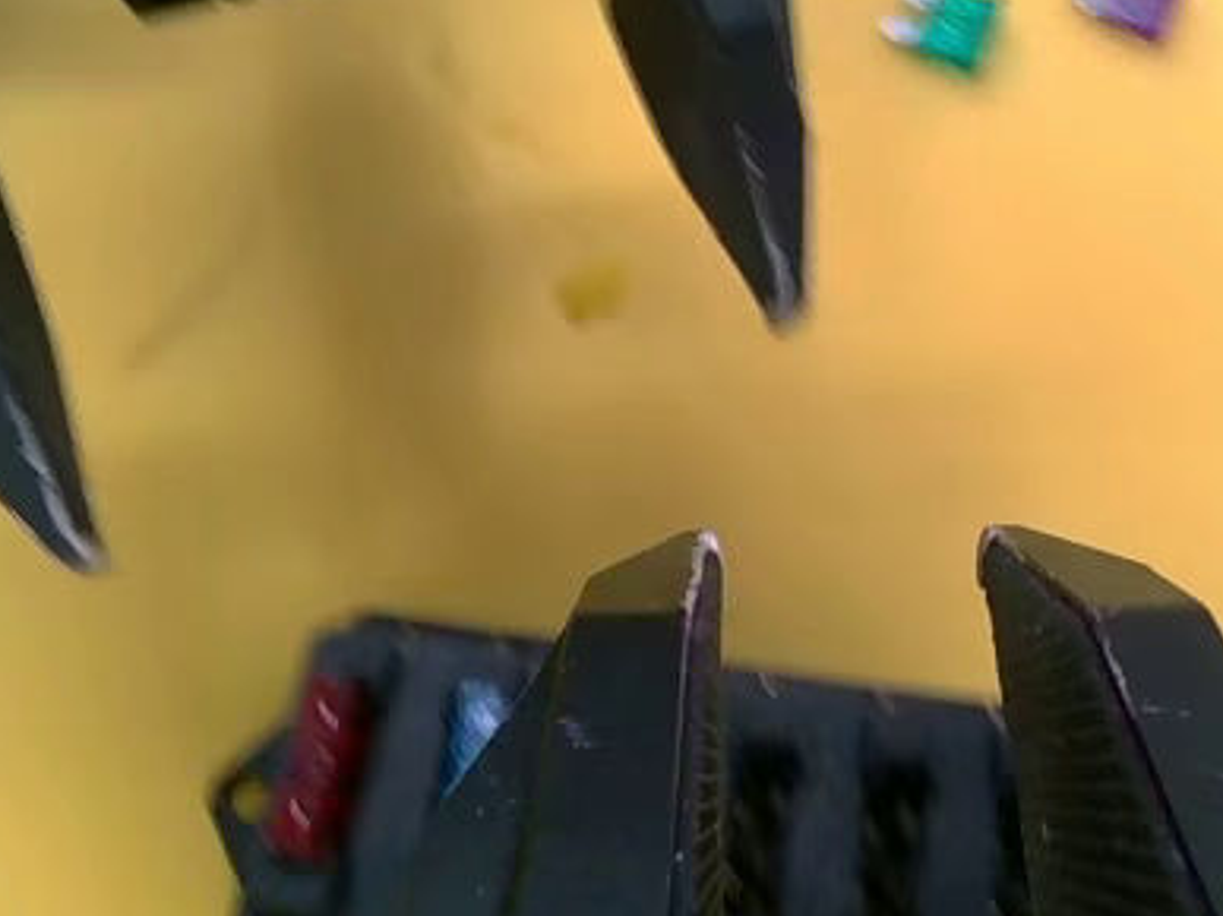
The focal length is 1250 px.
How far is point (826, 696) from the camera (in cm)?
14.4
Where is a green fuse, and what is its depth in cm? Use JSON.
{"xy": [949, 26], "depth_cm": 21.8}
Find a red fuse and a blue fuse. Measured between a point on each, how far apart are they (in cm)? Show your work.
Red fuse: at (333, 737), depth ≈ 13.6 cm
Blue fuse: at (472, 699), depth ≈ 14.1 cm
Gap across the image ≈ 1.5 cm
Depth gap = 14.1 − 13.6 = 0.5 cm
Distance = √(gap across the image² + depth gap²) = √(1.5² + 0.5²) = 1.6 cm
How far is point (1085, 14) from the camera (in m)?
0.225
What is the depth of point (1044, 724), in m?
0.085
